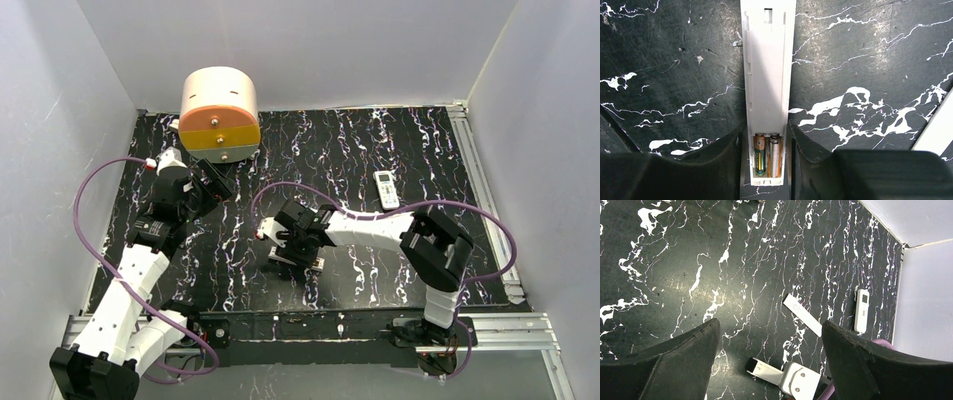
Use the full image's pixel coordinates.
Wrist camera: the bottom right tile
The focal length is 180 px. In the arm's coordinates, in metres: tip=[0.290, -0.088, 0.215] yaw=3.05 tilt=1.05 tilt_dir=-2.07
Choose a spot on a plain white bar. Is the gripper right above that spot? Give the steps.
Plain white bar: at (801, 314)
Going straight down, the gripper lands at: (706, 315)
Gap right in the image ~ 0.225 m
Gap up in the image ~ 0.000 m
Image right, in the arm's axes = (cos(yaw), sin(yaw)) = (cos(3.05), sin(3.05)) = (-0.996, 0.091)
Image up, in the arm's axes = (-sin(yaw), cos(yaw)) = (-0.091, -0.996)
Move = gap right * image right + gap up * image up = 0.225 * (-0.996, 0.091) + 0.000 * (-0.091, -0.996) = (-0.224, 0.020) m
Goal = tip + move = (0.290, -0.088) + (-0.224, 0.020) = (0.066, -0.068) m
Distance to move = sqrt((-0.224)**2 + 0.020**2) = 0.225 m
Lined up (within 0.02 m)? 0.225 >= 0.02, so no
